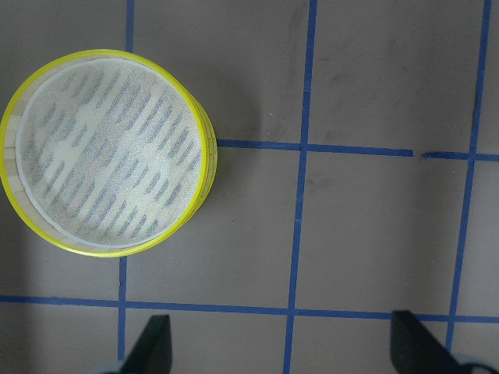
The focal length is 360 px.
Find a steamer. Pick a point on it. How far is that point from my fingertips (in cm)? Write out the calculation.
Where the fingertips would meet: pixel (278, 320), depth ~ 16.0 cm
Steamer: pixel (105, 152), depth ~ 40.7 cm
Ahead = object depth - fingertip depth = 40.7 - 16.0 = 24.7 cm
Right of the fingertips ~ -17.8 cm
Down from the fingertips ~ -9.7 cm
Distance = sqrt(ahead**2 + right**2 + down**2) = sqrt(24.7**2 + (-17.8)**2 + (-9.7)**2) = 32.0 cm
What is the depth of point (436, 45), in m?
0.48
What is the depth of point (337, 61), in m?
0.48
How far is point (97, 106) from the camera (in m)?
0.40
